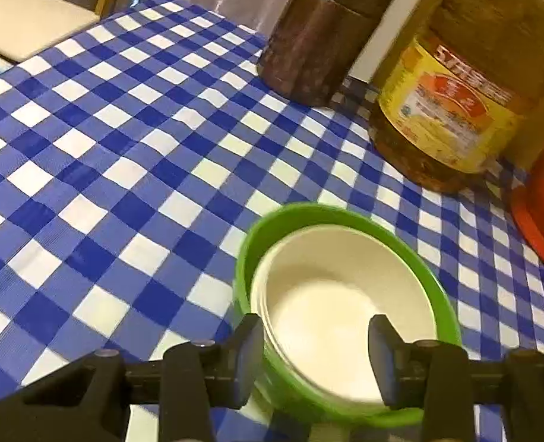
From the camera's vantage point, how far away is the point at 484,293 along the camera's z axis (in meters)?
0.42

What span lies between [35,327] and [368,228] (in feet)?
0.74

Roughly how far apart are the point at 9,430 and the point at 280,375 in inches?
5.82

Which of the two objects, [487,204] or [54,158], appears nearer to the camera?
[54,158]

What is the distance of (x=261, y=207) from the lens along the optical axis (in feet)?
1.25

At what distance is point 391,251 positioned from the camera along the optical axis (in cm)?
28.5

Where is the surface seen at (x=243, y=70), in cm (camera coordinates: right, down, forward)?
(-3.9, -19.1, 54.0)

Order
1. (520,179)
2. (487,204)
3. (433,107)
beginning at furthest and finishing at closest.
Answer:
1. (520,179)
2. (487,204)
3. (433,107)

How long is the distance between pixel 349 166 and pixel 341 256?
0.685 ft

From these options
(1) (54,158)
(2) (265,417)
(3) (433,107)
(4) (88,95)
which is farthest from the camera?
(3) (433,107)

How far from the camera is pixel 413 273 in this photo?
27.9 centimetres

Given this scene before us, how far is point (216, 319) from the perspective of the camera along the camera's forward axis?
0.947ft

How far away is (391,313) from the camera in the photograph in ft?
0.95

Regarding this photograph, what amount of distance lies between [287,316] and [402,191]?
0.27 meters

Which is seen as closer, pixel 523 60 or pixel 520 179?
pixel 523 60

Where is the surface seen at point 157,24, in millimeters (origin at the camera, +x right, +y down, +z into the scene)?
(-158, -261, 538)

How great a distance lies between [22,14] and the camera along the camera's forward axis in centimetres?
103.5

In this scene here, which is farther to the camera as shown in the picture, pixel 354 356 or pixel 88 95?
pixel 88 95

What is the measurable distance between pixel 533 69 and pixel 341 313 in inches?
13.33

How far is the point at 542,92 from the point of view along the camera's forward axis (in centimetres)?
42.1

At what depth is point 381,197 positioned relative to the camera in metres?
0.47

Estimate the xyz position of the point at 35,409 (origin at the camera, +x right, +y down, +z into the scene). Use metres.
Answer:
(-0.043, 0.034, 0.067)

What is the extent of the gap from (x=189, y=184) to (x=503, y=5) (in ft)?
1.16
